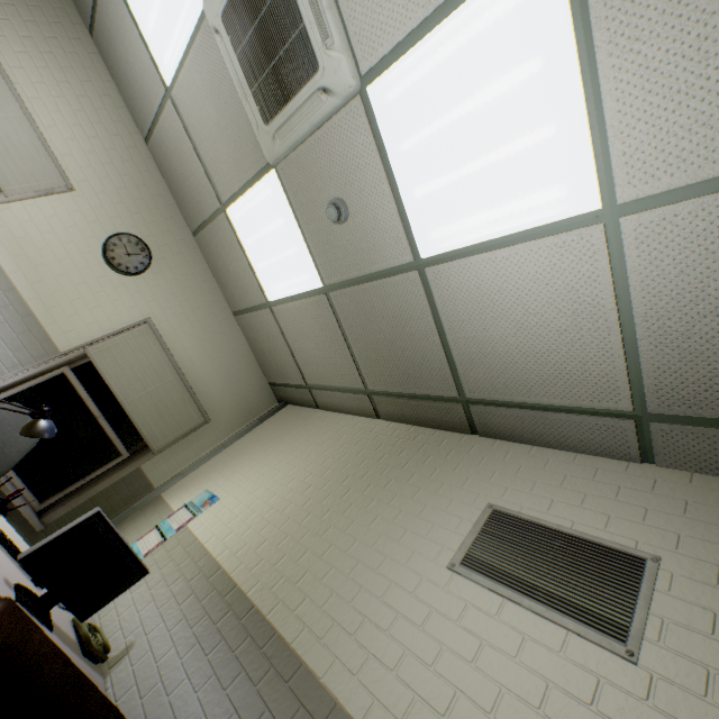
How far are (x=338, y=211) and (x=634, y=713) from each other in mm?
2619

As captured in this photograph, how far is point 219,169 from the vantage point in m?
3.18

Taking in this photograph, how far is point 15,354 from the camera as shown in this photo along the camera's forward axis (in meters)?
3.21

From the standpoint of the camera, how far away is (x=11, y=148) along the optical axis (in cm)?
317

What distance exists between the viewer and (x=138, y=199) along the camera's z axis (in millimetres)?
3850

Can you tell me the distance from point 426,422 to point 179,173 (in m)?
3.50

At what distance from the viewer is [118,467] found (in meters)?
3.76

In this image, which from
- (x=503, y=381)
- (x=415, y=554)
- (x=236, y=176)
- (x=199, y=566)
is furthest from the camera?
(x=236, y=176)

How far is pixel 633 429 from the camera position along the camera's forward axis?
6.01 feet

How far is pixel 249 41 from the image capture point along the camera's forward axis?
219 cm

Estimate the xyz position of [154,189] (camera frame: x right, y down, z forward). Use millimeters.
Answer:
(-2252, -1870, 3949)

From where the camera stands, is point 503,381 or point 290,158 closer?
point 503,381

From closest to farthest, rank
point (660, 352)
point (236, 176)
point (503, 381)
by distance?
point (660, 352) < point (503, 381) < point (236, 176)

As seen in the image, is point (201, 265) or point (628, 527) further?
point (201, 265)

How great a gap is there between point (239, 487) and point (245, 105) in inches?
119

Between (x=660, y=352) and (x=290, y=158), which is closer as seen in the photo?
(x=660, y=352)

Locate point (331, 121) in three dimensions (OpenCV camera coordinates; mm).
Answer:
(-165, -1428, 2160)

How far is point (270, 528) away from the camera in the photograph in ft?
8.34

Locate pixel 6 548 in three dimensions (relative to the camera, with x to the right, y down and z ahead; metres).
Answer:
(-1.79, 0.96, 1.82)

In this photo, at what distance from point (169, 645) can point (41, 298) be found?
317cm

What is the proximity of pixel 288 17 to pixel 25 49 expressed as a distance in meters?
3.13

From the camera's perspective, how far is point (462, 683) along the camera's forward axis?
52.2 inches

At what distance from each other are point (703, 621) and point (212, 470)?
12.1 ft
